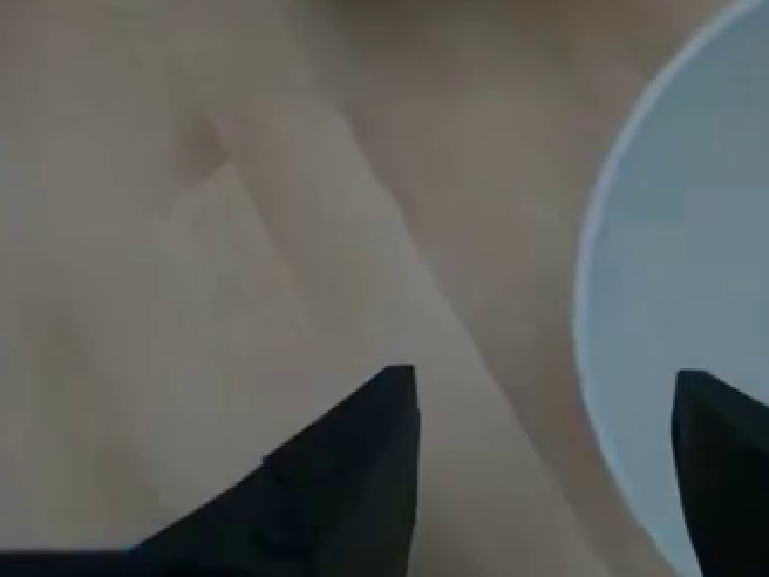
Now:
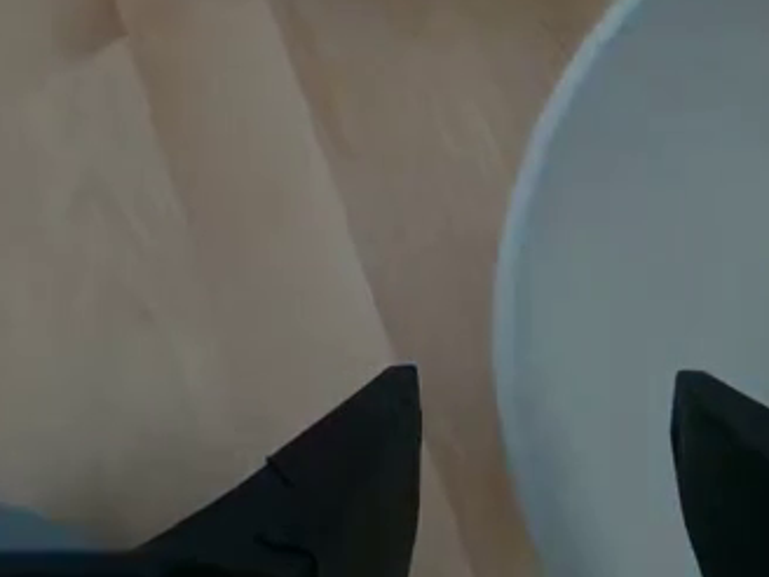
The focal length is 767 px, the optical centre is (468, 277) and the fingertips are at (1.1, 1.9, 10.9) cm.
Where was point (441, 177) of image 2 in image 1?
[513, 241]
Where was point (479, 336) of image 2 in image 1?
[566, 366]
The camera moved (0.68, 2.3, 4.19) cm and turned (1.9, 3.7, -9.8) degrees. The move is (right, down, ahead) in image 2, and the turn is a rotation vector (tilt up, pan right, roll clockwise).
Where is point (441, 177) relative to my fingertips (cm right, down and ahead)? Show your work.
Match in image 1: (513, 241)
Lens distortion: small
With the camera's turn undone = (513, 241) rotated by (-1.9, -3.7, 9.8) degrees = (467, 270)
Parallax in y = 270 - 177 = 93 px
Pixels from centre = 270 - 277 = -7 px
Depth = (focal length * move down - pixels from centre * move ahead) / parallax = (767 * 2.3 - (-7) * 4.19) / 93 = (1764.1 - (-29.33)) / 93 = 1793.43 / 93 = 19.3 cm
Right of the camera = (x - centre x) * depth / focal length = (441 - 468) * 19.3 / 767 = -0.7 cm
Down from the camera = (y - centre y) * depth / focal length = (177 - 277) * 19.3 / 767 = -2.5 cm
Offset = (right, down, depth) - fingertips = (-0.7, -2.5, 19.3) - (1.1, 1.9, 10.9) = (-1.8, -4.4, 8.4) cm
Would the fingertips close on that exact spot? no
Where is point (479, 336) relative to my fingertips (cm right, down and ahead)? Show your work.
Match in image 1: (566, 366)
Lens distortion: small
With the camera's turn undone = (566, 366) rotated by (-1.9, -3.7, 9.8) degrees = (498, 402)
Parallax in y = 402 - 336 = 66 px
Pixels from centre = 402 - 277 = 125 px
Depth = (focal length * move down - pixels from centre * move ahead) / parallax = (767 * 2.3 - 125 * 4.19) / 66 = (1764.1 - 523.75) / 66 = 1240.35 / 66 = 18.8 cm
Right of the camera = (x - centre x) * depth / focal length = (479 - 468) * 18.8 / 767 = 0.3 cm
Down from the camera = (y - centre y) * depth / focal length = (336 - 277) * 18.8 / 767 = 1.4 cm
Offset = (right, down, depth) - fingertips = (0.3, 1.4, 18.8) - (1.1, 1.9, 10.9) = (-0.8, -0.5, 7.9) cm
Would the fingertips close on that exact spot? no
